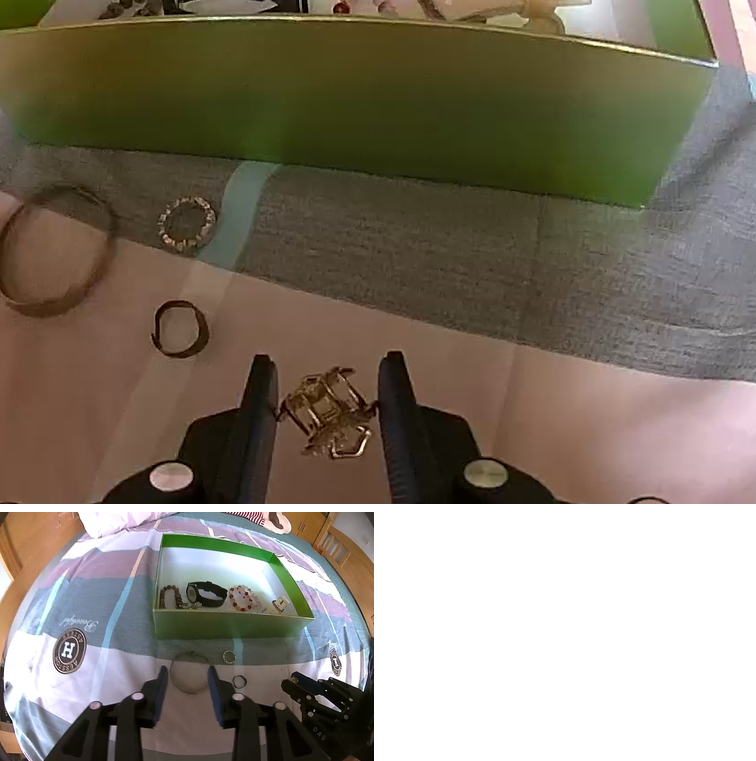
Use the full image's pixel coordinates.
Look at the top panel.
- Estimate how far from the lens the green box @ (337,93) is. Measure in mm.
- Its depth is about 163 millimetres.
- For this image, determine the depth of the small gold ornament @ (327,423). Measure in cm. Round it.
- Approximately 12 centimetres.
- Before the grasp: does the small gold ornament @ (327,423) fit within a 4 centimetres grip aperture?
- yes
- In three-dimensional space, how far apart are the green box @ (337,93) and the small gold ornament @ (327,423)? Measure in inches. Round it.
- Straight line: 4 inches.
